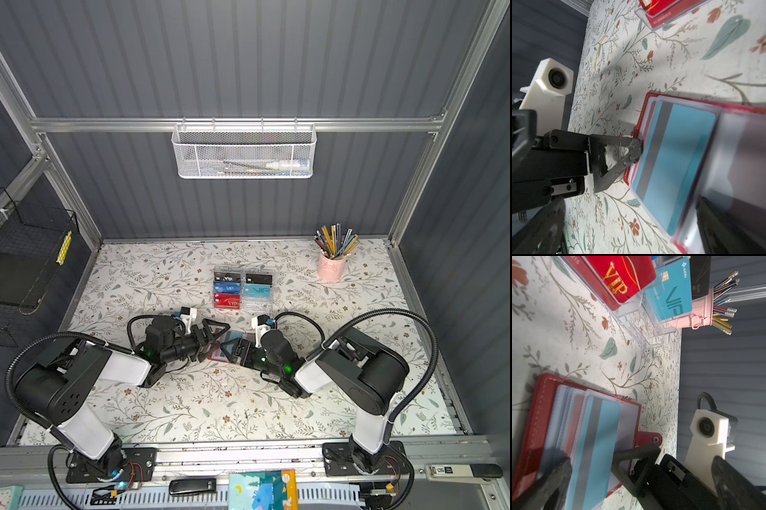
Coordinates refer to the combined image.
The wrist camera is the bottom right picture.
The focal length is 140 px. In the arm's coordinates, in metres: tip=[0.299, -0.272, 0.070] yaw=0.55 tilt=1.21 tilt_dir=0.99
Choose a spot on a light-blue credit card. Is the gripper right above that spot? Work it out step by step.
Light-blue credit card: pixel (597, 443)
Spot straight below the gripper: (586, 452)
Offset right in the picture: about 0.012 m
Offset up in the picture: about 0.002 m
Picture right, in the arm's axes = (cos(yaw), sin(yaw)) = (cos(0.55), sin(0.55)) = (0.853, 0.523)
Picture up, in the arm's axes = (-sin(yaw), cos(yaw)) = (-0.523, 0.853)
Move = offset right * picture right + offset up * picture up = 0.012 * (0.853, 0.523) + 0.002 * (-0.523, 0.853) = (0.009, 0.008) m
New position = tip + move = (0.299, -0.272) + (0.009, 0.008) = (0.308, -0.264) m
Distance to move = sqrt(0.009^2 + 0.008^2) = 0.012 m
Lined up (within 0.02 m)? 0.012 < 0.02, so yes
